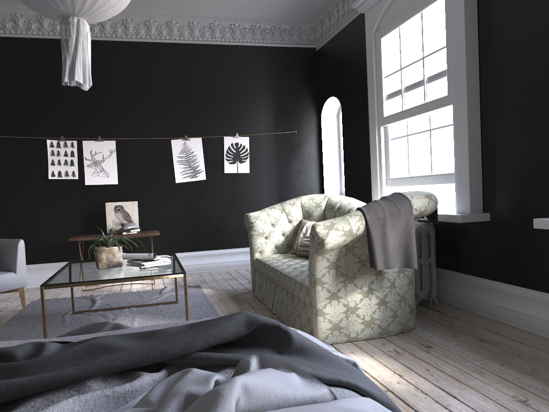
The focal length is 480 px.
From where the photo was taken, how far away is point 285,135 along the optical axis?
25.3ft

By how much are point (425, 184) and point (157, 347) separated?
4139mm

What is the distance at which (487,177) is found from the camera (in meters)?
4.11

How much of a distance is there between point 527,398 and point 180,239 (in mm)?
5564

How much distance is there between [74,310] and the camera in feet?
16.4

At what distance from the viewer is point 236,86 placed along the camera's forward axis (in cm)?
748

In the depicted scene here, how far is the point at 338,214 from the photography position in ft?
18.1

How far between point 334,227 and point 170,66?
491cm

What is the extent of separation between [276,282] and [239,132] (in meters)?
3.49

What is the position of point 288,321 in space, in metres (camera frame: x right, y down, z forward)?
(0.12, 0.93, 4.17)

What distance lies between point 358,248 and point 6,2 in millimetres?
5970

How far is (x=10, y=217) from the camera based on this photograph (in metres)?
6.70

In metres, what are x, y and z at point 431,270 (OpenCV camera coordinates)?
(1.53, 0.53, 4.65)

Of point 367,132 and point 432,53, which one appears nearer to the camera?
point 432,53

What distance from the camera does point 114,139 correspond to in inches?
277

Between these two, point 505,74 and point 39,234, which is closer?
point 505,74

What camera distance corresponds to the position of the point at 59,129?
6.82 metres

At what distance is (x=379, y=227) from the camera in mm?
3425

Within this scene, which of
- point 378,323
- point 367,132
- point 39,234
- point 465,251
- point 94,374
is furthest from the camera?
point 39,234

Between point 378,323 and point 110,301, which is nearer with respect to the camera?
point 378,323

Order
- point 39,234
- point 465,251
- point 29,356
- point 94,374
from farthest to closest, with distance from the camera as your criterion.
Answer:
point 39,234 → point 465,251 → point 29,356 → point 94,374

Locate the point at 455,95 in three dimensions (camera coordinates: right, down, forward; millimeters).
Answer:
(1615, -1070, 4230)

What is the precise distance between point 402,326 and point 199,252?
4233 millimetres
